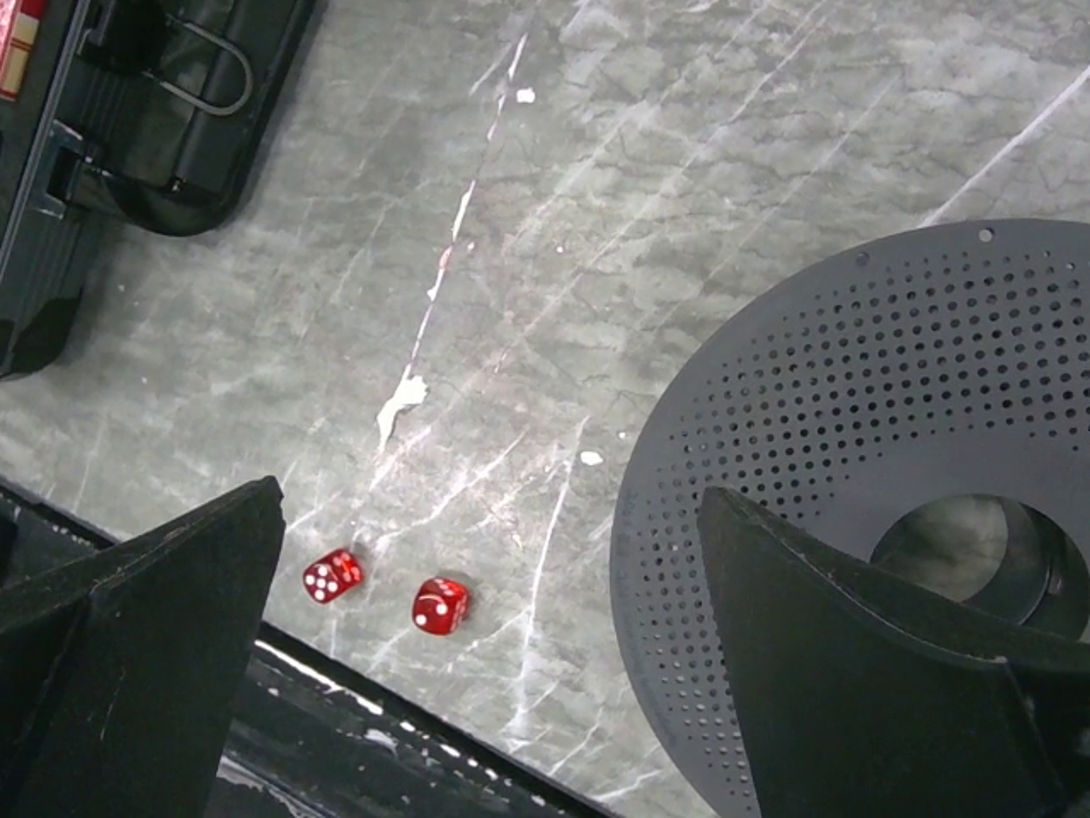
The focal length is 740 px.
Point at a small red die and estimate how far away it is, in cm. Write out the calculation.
Position in the image: (440, 604)
Edges: (433, 632), (446, 579)
Span in the image = sqrt((446 - 433)^2 + (632 - 579)^2) = 55 px
Physical span: about 2.1 cm
Distance = focal length * physical span / span in the image = 740 * 2.1 / 55 = 28.3 cm
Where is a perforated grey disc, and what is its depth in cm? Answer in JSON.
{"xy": [981, 358], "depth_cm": 19.2}
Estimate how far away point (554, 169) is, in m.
0.28
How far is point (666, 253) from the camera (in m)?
0.28
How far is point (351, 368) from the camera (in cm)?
31.7
